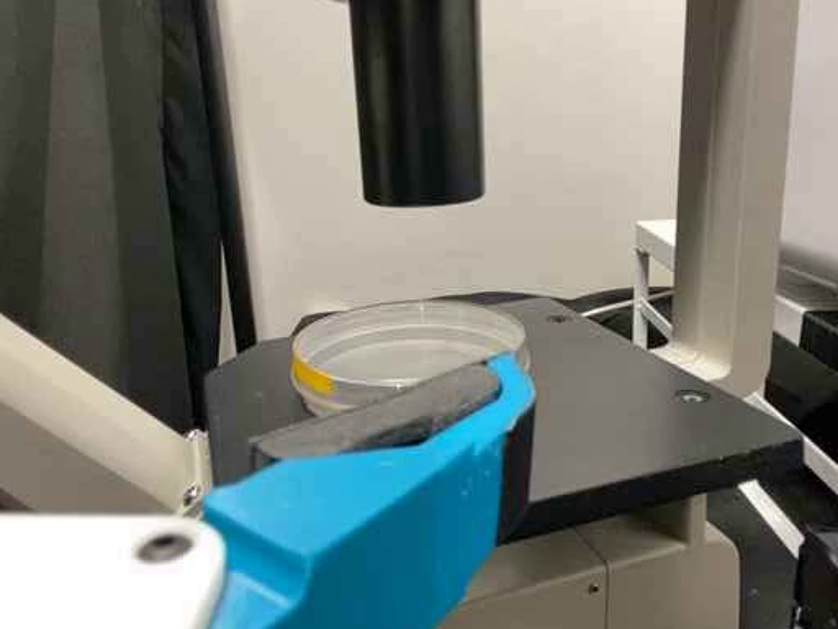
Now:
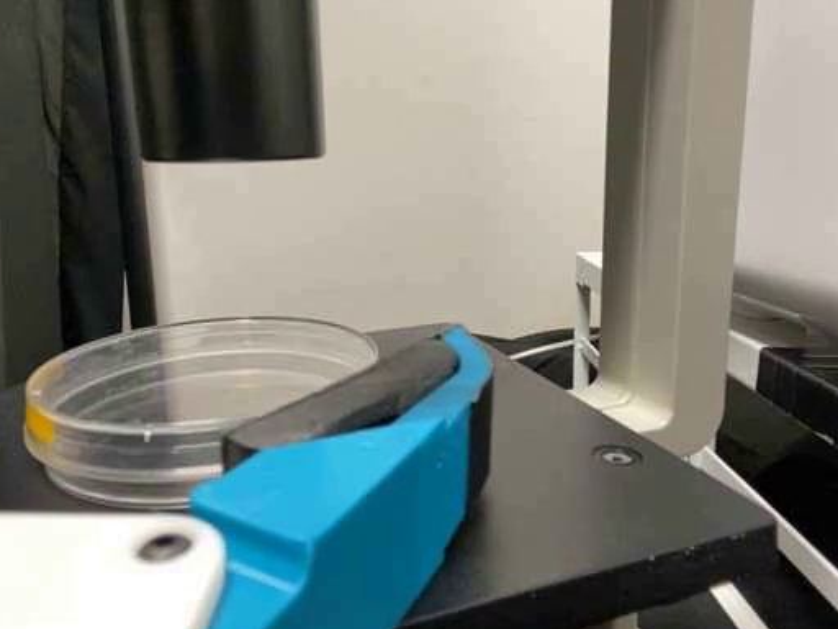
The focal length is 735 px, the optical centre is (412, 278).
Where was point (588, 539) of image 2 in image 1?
[675, 447]
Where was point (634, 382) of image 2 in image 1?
[701, 344]
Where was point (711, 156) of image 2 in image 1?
[760, 177]
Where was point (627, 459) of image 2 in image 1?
[699, 399]
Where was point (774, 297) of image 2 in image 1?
[817, 270]
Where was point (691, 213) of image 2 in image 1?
[745, 220]
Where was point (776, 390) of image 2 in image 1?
[815, 346]
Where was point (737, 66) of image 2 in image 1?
[780, 110]
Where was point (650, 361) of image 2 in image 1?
[713, 328]
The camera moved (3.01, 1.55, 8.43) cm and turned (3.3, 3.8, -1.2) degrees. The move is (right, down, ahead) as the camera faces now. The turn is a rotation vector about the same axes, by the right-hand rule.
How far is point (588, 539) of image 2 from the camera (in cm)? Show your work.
Same point in image 1: (675, 447)
Lens distortion: small
Without the rotation = (675, 447) rotated by (-3.3, -3.8, 1.2) degrees = (621, 493)
Disparity in y = 493 - 539 = -46 px
Pixels from centre = 493 - 278 = 215 px
Depth = (focal length · move down - pixels from centre · move ahead) / disparity = (735 · 1.55 - 215 · 8.43) / (-46) = (1139.25 - 1812.45) / (-46) = -673.2 / (-46) = 14.6 cm
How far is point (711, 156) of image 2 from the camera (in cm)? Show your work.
Same point in image 1: (760, 177)
Lens distortion: small
Without the rotation = (760, 177) rotated by (-3.3, -3.8, 1.2) degrees = (702, 229)
Disparity in y = 229 - 156 = 73 px
Pixels from centre = 229 - 278 = -49 px
Depth = (focal length · move down - pixels from centre · move ahead) / disparity = (735 · 1.55 - (-49) · 8.43) / 73 = (1139.25 - (-413.07)) / 73 = 1552.32 / 73 = 21.3 cm
